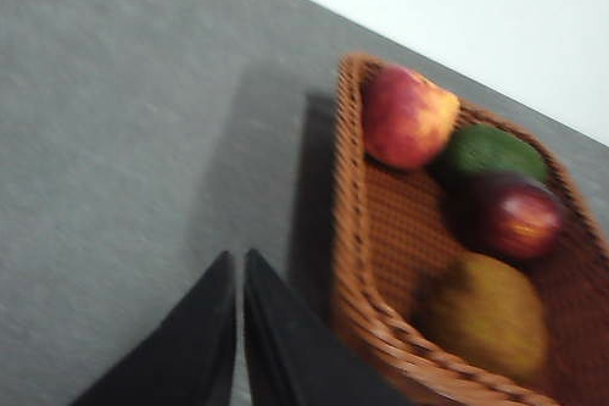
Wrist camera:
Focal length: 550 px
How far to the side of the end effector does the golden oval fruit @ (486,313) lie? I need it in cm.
Right by 11.5 cm

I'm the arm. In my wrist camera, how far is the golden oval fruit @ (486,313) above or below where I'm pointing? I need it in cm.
Down by 10.1 cm

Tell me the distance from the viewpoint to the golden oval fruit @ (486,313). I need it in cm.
26.3 cm

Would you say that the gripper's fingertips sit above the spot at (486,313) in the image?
Yes

